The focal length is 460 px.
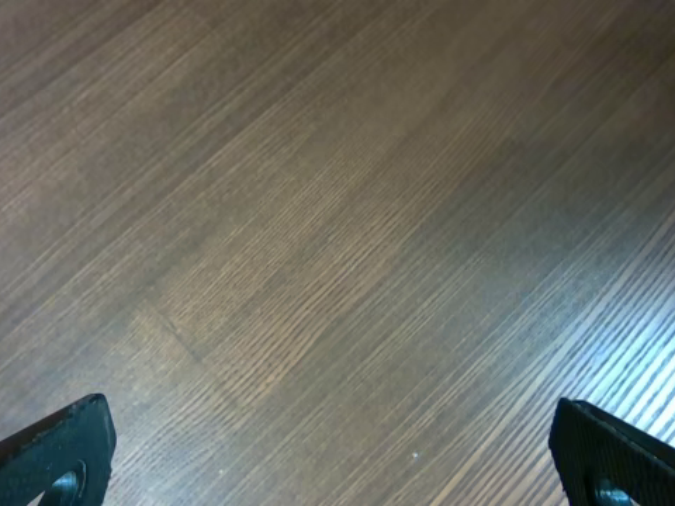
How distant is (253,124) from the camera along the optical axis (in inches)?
12.76

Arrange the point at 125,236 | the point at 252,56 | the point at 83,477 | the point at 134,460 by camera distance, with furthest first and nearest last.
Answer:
1. the point at 252,56
2. the point at 125,236
3. the point at 134,460
4. the point at 83,477

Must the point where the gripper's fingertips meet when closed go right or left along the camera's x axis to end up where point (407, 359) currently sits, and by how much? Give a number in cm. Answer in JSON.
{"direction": "right", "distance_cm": 4.4}

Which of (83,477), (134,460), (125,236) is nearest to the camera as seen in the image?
(83,477)

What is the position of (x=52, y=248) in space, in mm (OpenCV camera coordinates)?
(-191, -3, 306)

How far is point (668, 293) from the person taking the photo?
0.30 metres

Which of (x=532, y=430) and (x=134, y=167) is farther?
(x=134, y=167)

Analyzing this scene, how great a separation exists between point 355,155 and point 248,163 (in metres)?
0.07

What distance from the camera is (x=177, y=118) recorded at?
12.77 inches

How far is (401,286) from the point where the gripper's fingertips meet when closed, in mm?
214

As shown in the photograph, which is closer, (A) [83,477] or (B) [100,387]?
(A) [83,477]

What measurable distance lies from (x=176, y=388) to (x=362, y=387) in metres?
0.12

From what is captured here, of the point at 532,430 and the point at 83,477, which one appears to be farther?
the point at 532,430

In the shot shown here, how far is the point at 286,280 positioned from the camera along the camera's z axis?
30.4 centimetres

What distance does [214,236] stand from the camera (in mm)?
309

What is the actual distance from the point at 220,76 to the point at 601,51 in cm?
28.5

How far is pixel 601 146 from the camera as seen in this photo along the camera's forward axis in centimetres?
32.3

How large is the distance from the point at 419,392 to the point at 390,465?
0.05 meters

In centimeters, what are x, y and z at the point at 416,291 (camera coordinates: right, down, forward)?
(5.3, 2.6, 30.4)

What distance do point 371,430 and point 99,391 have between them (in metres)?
0.17

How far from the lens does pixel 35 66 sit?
1.085 ft

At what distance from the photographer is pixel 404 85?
33.1cm

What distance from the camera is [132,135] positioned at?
0.32 metres

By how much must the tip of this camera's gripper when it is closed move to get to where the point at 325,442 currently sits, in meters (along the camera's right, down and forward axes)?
(-0.008, 0.084, 0.191)

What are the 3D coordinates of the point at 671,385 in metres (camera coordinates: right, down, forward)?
(0.219, 0.087, 0.294)

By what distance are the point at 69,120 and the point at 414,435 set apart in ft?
1.05

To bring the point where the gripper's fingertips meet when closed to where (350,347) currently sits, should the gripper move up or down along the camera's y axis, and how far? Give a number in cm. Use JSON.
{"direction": "down", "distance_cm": 2.7}
